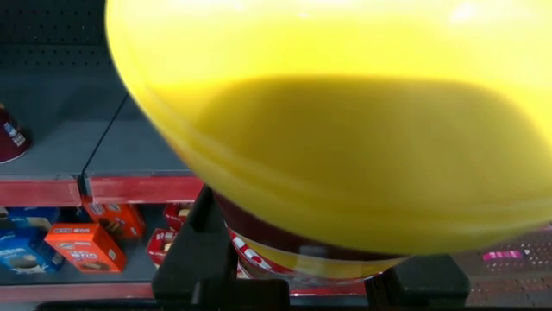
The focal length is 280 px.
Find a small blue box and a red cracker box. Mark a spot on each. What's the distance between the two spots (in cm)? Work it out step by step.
Small blue box: at (29, 256), depth ≈ 65.0 cm
Red cracker box: at (81, 241), depth ≈ 58.6 cm
Gap in the image plane ≈ 17.3 cm
Depth gap = 65.0 − 58.6 = 6.4 cm
Distance = √(gap in the image plane² + depth gap²) = √(17.3² + 6.4²) = 18.4 cm
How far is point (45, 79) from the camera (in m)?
0.561
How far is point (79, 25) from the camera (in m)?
0.512
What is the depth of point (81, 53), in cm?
54.3
